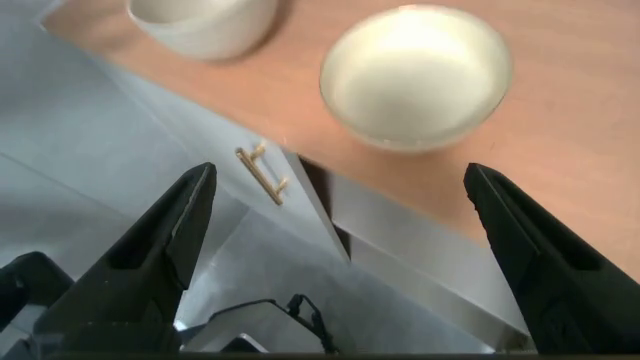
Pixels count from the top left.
* **range the surface at 558,20 to the surface at 550,174:** 14.8 centimetres
* **3D distance between the surface at 411,345 and the surface at 361,17:** 84.4 centimetres
* **measured depth of the surface at 507,124:** 25.4 centimetres
* **Distance (the surface at 42,149, the surface at 286,25):** 53.3 centimetres
* **viewer distance to the surface at 42,149:** 59.4 centimetres
* **distance camera to the surface at 361,17:** 34.4 centimetres
* **the surface at 411,345 distance from viewpoint:** 87.7 centimetres
